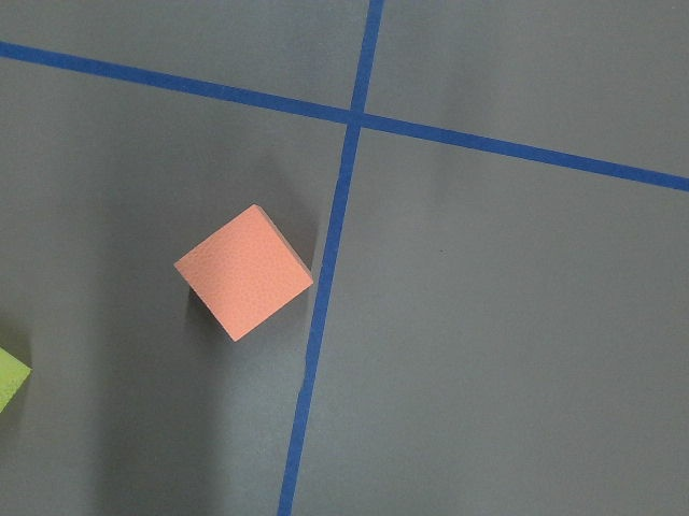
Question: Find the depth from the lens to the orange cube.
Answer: ~300 mm

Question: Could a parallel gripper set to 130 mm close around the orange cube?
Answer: Yes

